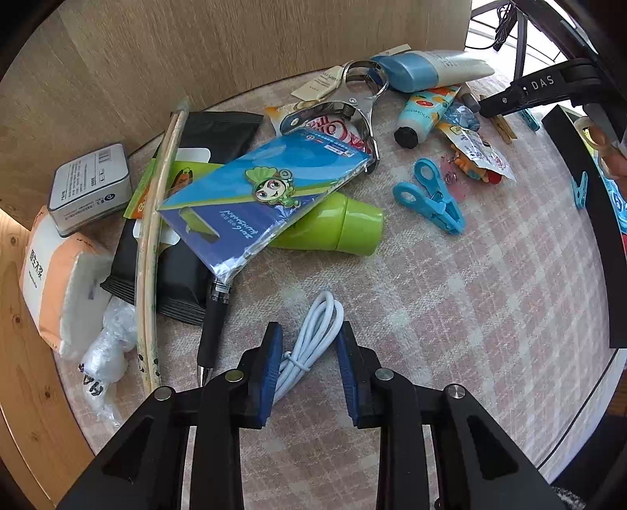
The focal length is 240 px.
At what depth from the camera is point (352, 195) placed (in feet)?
0.434

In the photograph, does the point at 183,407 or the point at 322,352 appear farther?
the point at 322,352

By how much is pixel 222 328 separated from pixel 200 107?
0.155m

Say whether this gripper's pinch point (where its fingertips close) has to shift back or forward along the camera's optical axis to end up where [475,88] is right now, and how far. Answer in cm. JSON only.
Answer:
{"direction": "forward", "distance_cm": 3.2}

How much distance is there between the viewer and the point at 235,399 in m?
0.068

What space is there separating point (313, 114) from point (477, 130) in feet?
0.453

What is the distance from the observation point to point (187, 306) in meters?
0.116

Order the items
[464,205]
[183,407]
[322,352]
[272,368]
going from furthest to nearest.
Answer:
[464,205], [322,352], [272,368], [183,407]

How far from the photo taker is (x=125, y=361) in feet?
0.362

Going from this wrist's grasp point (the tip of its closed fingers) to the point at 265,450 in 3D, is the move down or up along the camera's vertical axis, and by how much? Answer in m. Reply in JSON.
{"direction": "down", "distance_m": 0.073}

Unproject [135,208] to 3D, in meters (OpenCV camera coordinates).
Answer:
(-0.107, -0.033, 0.119)

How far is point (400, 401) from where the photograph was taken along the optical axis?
61 millimetres

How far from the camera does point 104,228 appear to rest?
0.132 meters

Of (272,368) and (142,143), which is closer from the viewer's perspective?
(272,368)

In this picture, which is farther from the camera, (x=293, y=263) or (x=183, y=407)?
(x=293, y=263)

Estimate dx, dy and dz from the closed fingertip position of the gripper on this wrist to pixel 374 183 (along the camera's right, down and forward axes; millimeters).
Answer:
(39, -82, 4)

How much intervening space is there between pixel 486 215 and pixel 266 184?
14.4 cm

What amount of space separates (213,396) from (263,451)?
78mm

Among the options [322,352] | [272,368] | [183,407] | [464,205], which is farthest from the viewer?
[464,205]

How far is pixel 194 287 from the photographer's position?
0.377 ft

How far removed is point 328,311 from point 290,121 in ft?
0.355

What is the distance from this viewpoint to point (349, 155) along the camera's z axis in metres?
0.118

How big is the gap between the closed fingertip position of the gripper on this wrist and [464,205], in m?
0.125

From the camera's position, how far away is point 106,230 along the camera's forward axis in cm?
13.2

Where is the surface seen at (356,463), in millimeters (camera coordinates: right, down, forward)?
(28, 117, 103)

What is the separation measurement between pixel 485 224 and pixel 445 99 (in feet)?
0.319

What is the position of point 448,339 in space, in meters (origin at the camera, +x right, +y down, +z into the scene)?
(0.079, 0.043, 0.117)
